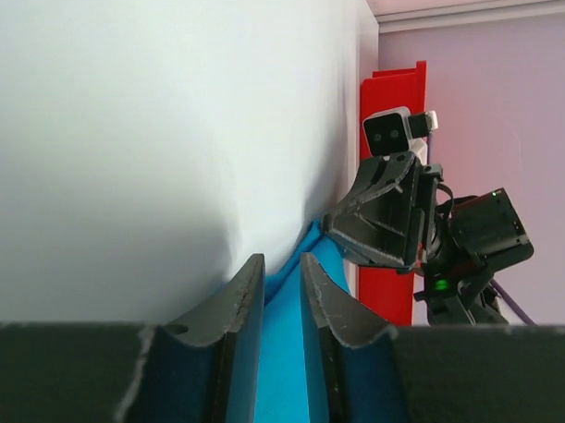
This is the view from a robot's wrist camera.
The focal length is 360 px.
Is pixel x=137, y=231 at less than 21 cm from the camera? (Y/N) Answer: Y
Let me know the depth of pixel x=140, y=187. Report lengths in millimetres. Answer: 104 mm
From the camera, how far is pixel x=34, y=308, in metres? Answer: 0.079 m
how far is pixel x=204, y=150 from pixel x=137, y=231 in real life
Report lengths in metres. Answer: 0.043 m
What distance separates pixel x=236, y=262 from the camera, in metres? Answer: 0.165 m
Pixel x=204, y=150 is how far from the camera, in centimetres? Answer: 13.4 cm
